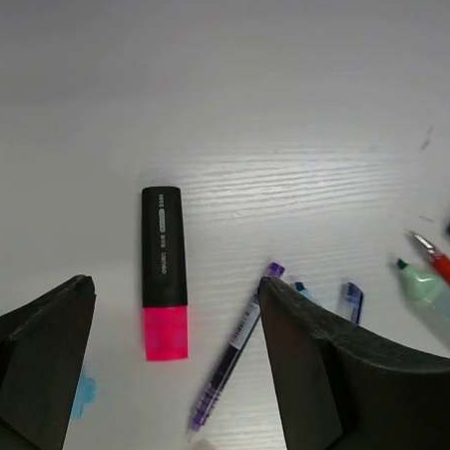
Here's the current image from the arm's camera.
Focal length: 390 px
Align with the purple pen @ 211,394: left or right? right
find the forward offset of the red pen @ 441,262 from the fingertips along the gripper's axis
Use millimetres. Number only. 64
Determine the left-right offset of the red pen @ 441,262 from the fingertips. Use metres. right by 0.167
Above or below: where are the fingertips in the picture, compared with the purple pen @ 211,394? above
